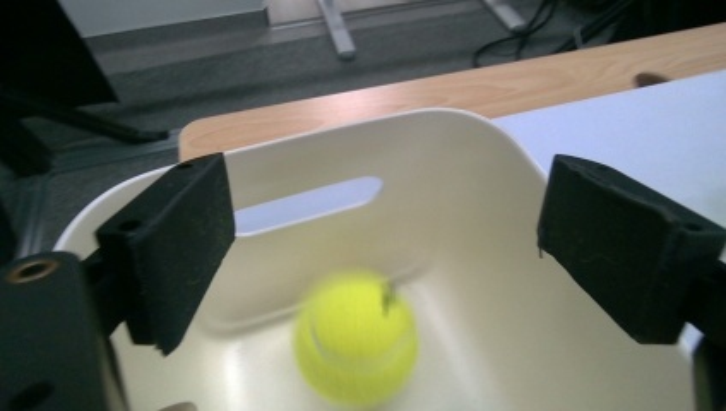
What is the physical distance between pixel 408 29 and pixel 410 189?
1.646 metres

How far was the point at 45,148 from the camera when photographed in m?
1.142

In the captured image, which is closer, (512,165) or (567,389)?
(512,165)

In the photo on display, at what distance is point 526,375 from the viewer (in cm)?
20.9

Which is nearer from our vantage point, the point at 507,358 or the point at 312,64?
the point at 507,358

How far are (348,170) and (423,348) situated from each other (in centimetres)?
13.9

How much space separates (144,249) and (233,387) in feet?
0.672

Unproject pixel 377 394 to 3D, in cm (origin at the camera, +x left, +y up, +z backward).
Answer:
(-0.9, -11.4, -22.4)

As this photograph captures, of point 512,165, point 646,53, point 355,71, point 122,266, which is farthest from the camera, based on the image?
point 355,71

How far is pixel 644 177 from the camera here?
341mm

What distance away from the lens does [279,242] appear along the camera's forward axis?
217 millimetres

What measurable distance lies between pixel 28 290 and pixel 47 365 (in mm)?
18

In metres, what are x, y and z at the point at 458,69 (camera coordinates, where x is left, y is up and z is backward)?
(-0.388, 0.555, -1.508)

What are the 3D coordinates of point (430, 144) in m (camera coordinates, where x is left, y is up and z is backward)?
(-0.034, 0.030, -0.185)

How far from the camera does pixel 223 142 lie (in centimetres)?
37.0

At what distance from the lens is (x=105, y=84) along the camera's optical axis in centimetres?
102.3

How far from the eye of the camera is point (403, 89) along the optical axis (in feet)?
1.396

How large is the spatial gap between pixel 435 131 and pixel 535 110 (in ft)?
0.855

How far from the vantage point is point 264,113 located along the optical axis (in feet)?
1.290

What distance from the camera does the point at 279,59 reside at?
1492 mm

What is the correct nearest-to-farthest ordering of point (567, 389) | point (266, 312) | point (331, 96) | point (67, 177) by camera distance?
point (567, 389)
point (266, 312)
point (331, 96)
point (67, 177)

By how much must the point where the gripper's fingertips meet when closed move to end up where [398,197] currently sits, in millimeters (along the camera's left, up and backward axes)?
(-16, 0, -107)

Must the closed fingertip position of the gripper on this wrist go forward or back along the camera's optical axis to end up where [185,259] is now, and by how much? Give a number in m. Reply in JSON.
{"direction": "back", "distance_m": 0.031}

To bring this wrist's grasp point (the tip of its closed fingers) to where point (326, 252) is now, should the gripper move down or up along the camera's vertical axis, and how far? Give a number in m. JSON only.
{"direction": "down", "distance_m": 0.034}

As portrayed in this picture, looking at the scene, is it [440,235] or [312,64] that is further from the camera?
[312,64]

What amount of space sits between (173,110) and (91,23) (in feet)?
1.719

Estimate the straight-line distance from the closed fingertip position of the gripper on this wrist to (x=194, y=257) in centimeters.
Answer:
5.2
